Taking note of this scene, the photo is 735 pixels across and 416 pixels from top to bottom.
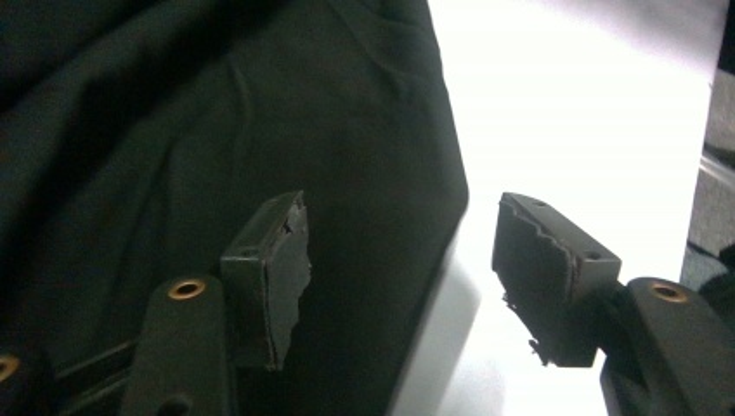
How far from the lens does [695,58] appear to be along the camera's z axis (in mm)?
186

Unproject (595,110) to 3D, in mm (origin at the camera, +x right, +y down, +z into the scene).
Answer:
(102, -44, 167)

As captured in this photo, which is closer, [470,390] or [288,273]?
[288,273]

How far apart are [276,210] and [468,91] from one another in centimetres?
11.0

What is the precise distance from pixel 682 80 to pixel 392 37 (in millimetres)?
141

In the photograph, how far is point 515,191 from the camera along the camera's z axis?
14.9 centimetres

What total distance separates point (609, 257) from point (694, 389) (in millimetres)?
27

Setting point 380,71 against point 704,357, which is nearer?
point 704,357

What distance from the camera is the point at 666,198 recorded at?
0.157m

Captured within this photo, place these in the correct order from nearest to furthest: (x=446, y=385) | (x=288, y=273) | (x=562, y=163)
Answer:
(x=288, y=273) → (x=446, y=385) → (x=562, y=163)

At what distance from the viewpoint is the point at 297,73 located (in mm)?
165

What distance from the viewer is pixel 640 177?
159 millimetres

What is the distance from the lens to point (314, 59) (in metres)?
0.166

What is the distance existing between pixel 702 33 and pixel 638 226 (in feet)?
0.407

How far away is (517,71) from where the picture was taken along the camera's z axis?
0.552ft

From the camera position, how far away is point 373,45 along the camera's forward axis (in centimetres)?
16.8

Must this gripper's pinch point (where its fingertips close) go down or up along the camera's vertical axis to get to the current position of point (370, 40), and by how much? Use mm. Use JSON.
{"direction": "up", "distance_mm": 77}

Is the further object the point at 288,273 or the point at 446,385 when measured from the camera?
the point at 446,385

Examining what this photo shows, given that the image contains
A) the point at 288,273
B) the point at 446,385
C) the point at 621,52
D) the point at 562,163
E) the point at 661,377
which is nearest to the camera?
the point at 661,377

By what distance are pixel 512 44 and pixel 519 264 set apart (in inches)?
4.96

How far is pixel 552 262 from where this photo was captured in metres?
0.078

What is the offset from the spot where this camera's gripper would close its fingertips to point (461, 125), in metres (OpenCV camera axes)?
(0.029, -0.036, 0.044)

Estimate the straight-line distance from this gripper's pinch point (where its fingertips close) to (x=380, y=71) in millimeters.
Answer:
83

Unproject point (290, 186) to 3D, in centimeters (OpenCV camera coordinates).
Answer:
(-3.1, -0.9, 15.1)

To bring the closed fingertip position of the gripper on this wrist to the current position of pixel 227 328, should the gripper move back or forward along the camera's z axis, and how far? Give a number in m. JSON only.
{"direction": "back", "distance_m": 0.053}

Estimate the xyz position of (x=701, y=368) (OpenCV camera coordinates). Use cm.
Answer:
(4.6, 2.2, 5.2)

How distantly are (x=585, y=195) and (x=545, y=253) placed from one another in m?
0.090
